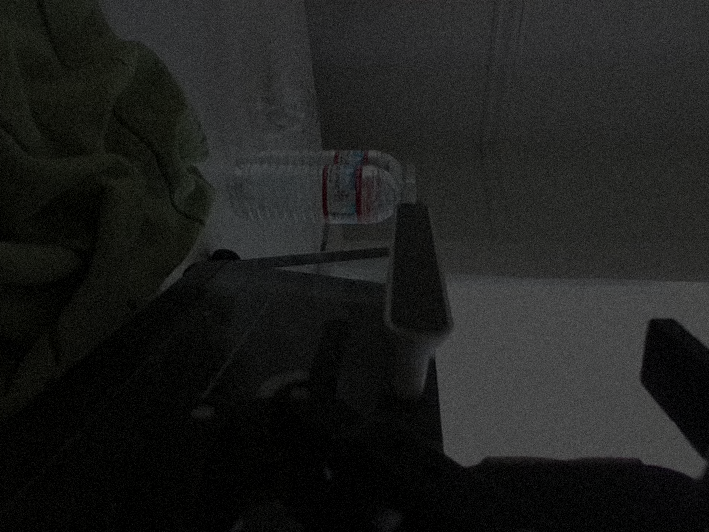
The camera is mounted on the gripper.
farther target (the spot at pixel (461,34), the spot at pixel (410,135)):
the spot at pixel (410,135)
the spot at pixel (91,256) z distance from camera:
0.8 feet
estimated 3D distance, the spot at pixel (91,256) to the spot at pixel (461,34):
4.1 feet
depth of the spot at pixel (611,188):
4.4 feet
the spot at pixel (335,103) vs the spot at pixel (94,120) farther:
the spot at pixel (335,103)
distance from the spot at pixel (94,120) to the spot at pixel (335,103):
4.1 feet
